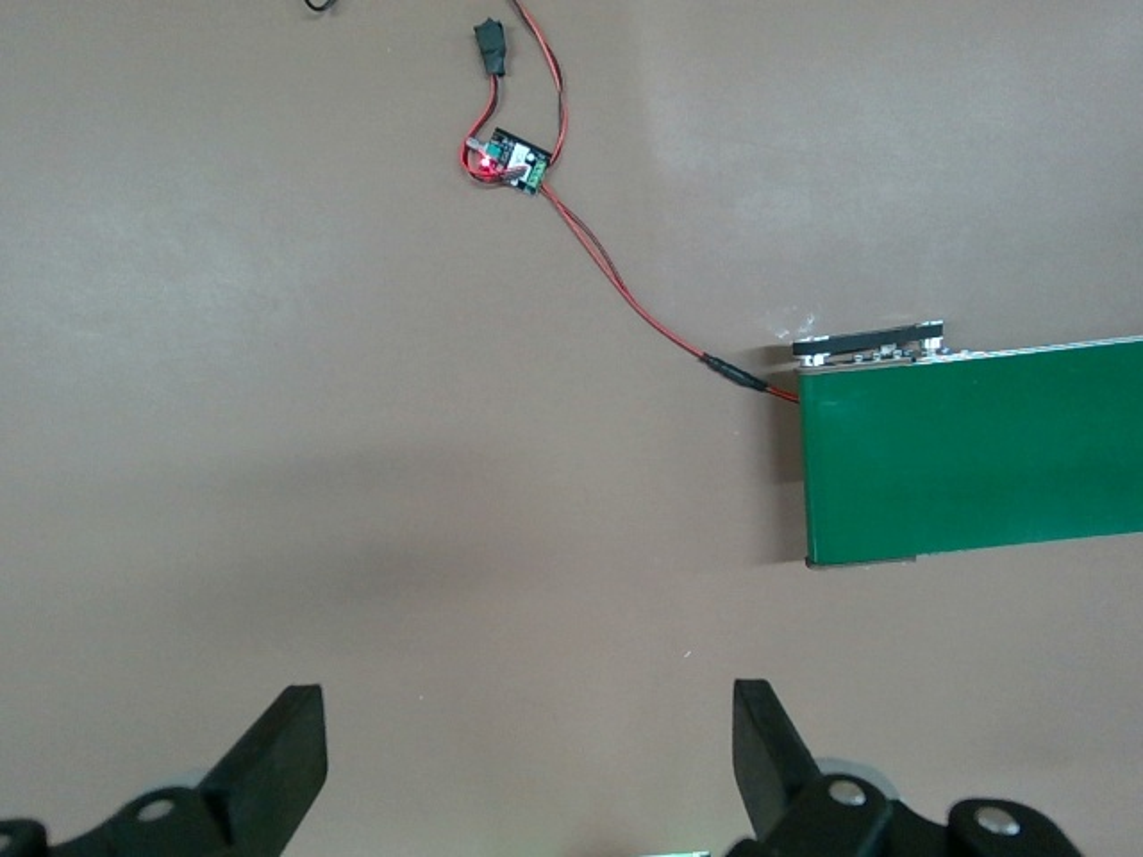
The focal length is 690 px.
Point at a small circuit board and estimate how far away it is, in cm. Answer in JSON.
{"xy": [506, 150], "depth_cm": 54.1}
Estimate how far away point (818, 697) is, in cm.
63.2
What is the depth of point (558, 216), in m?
0.56
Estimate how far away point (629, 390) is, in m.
0.58
